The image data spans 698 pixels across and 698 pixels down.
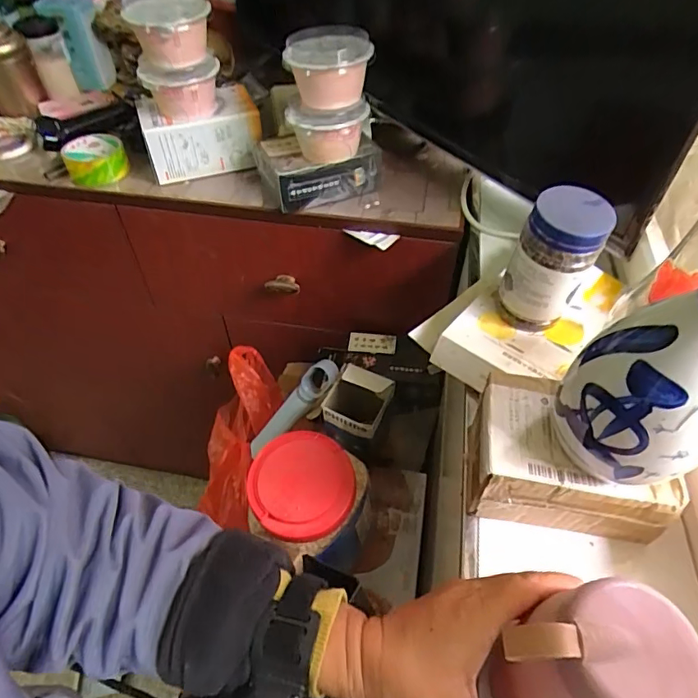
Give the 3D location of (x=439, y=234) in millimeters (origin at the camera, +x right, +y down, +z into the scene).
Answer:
(120, -151, 658)

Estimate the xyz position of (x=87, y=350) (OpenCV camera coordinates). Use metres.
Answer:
(-0.522, 0.002, 0.996)

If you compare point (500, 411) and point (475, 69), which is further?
point (475, 69)

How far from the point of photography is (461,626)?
0.898 ft

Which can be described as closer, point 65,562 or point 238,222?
point 65,562

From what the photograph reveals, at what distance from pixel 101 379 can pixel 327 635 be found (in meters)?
0.915

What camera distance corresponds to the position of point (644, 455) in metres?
0.287

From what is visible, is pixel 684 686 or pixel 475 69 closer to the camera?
pixel 684 686

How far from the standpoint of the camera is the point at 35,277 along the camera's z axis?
85.9 centimetres

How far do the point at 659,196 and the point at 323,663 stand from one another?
48.4 cm

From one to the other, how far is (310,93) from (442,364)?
14.24 inches

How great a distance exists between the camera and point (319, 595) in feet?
1.016

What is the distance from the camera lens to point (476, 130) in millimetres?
850

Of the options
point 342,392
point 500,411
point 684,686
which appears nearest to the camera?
point 684,686

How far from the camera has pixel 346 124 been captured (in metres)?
0.586

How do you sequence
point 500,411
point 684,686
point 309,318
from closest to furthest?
point 684,686, point 500,411, point 309,318

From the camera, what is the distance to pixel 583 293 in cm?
51.6

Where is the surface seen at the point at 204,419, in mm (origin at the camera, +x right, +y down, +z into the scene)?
(-307, 150, 1063)

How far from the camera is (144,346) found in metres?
0.967

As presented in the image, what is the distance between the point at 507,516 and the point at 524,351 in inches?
6.31

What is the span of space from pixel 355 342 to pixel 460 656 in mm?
558

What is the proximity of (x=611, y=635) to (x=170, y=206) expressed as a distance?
697 mm

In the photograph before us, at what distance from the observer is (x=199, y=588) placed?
295 mm
